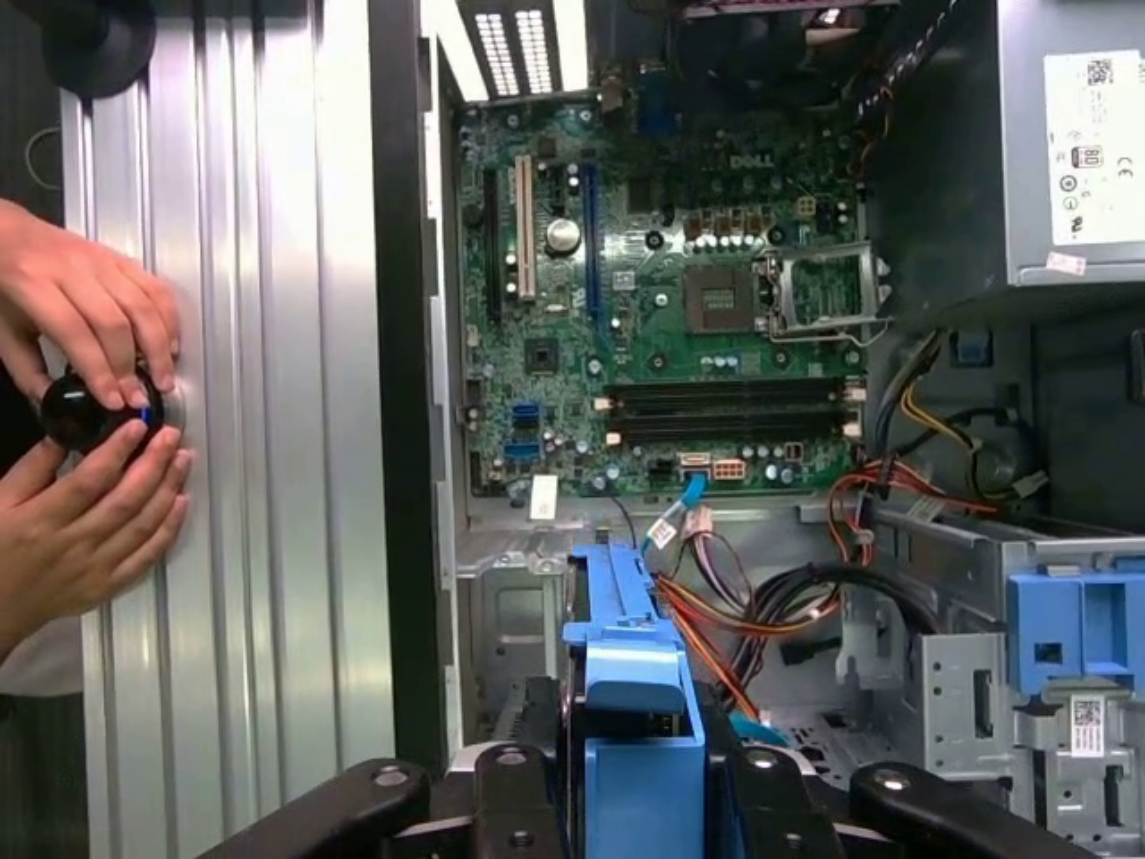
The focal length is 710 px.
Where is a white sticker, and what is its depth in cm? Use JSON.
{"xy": [1095, 90], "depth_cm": 28.6}
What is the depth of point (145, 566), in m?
0.453
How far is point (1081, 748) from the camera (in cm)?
28.3
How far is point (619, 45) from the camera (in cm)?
37.2
